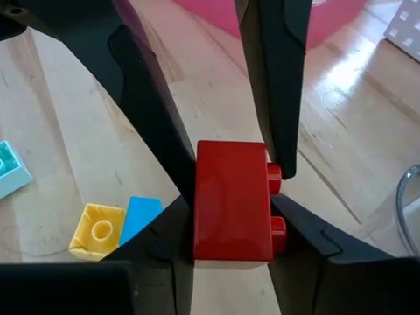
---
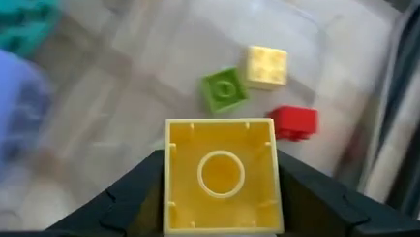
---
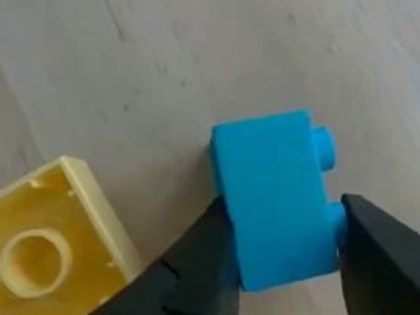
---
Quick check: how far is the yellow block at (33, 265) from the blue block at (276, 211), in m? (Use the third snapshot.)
0.051
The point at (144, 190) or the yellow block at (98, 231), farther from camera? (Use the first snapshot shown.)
point at (144, 190)
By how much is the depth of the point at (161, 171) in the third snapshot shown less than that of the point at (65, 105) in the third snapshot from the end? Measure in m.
0.142
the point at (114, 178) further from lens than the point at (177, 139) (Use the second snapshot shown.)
yep
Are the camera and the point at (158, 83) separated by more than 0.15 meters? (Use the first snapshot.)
nope
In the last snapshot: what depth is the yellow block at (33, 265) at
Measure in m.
0.102
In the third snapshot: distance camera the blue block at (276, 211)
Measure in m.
0.091
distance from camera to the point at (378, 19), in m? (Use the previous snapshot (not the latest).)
0.339
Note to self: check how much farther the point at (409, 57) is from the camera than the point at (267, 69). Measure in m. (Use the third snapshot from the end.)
0.246
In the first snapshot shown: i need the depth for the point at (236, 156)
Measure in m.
0.080
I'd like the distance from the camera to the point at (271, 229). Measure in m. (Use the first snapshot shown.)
0.074
